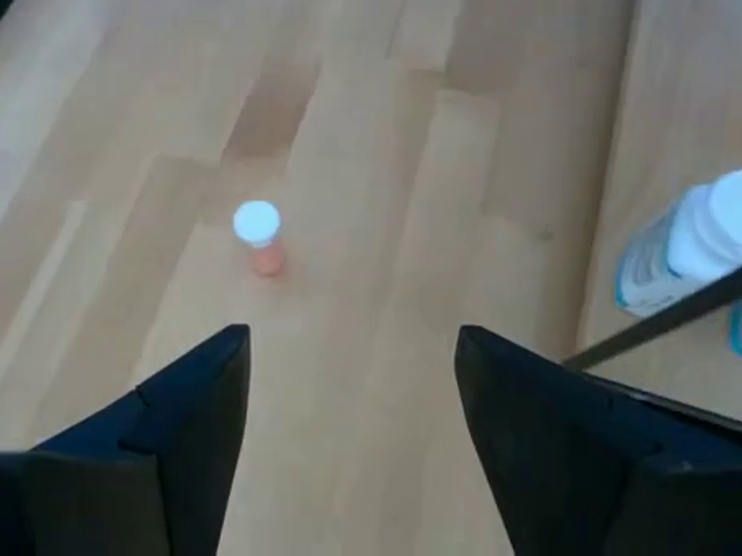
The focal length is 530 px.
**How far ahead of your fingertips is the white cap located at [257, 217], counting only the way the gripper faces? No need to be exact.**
Roughly 197 millimetres ahead of the tips.

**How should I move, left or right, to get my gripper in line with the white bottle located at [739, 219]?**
Right!

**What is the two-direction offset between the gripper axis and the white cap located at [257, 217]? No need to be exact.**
Move 37 millimetres left and 23 millimetres down.

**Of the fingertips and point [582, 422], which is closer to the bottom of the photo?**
Point [582, 422] is nearer the bottom of the photo than the fingertips.

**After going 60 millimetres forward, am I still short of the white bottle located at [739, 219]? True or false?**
True.

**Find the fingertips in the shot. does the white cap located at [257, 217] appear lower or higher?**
In the shot, the white cap located at [257, 217] appears higher than the fingertips.

